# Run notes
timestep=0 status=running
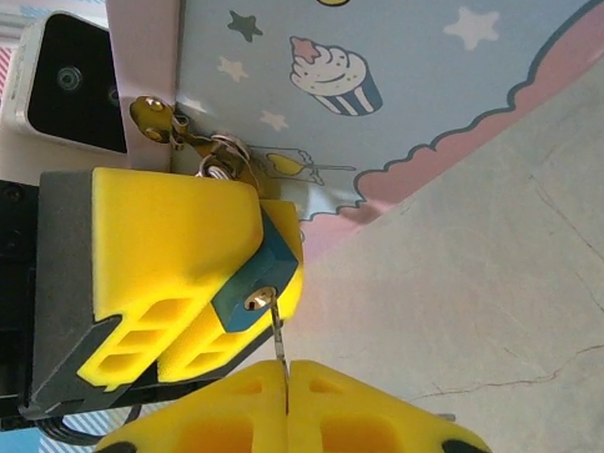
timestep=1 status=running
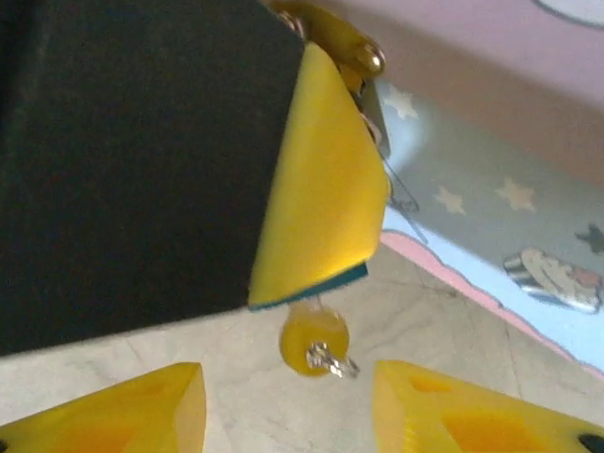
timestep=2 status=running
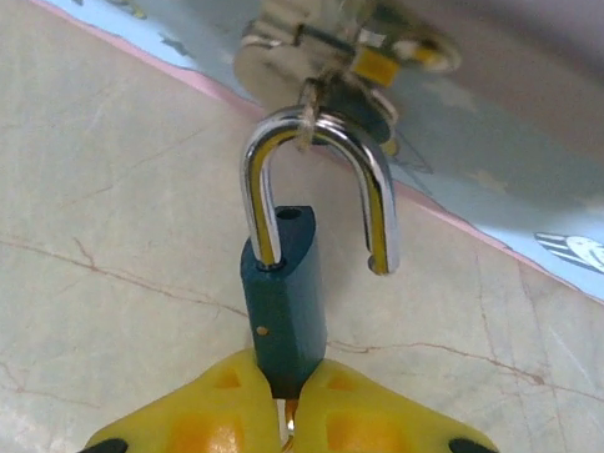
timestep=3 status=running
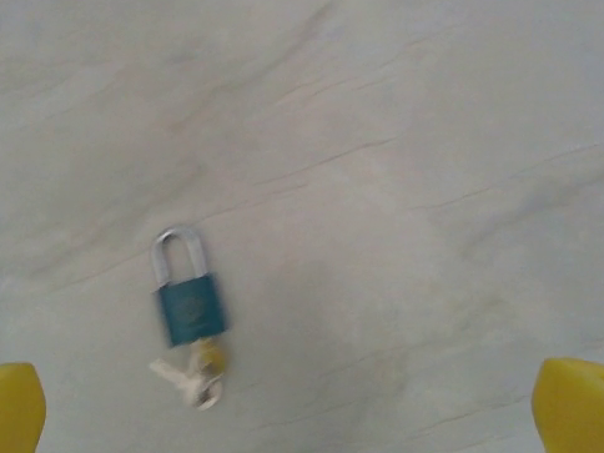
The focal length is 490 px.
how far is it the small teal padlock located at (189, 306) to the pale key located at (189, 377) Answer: 29 mm
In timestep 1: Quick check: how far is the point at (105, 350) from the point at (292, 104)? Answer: 162 mm
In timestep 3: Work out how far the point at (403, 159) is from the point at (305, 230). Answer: 54 mm
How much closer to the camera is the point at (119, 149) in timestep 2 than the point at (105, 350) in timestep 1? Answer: 86 mm
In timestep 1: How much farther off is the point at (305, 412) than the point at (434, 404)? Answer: 92 mm
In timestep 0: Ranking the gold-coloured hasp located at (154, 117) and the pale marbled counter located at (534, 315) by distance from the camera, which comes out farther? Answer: The pale marbled counter
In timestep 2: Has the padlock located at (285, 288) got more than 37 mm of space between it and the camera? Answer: Yes
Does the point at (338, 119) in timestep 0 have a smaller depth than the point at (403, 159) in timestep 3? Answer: Yes
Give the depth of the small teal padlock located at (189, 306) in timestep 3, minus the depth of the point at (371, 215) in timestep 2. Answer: 132 mm
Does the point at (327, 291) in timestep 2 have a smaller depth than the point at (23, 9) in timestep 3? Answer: Yes
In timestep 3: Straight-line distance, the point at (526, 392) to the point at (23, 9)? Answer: 282 mm
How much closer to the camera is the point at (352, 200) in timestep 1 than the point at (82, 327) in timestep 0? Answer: 26 mm
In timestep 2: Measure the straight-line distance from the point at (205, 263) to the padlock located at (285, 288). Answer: 33 mm
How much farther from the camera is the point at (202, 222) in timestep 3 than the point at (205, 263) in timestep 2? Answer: 107 mm
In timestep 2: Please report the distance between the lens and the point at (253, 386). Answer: 80 mm
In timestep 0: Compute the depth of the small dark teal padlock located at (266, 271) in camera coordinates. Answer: 107 mm
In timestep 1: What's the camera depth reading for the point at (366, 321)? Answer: 168 mm
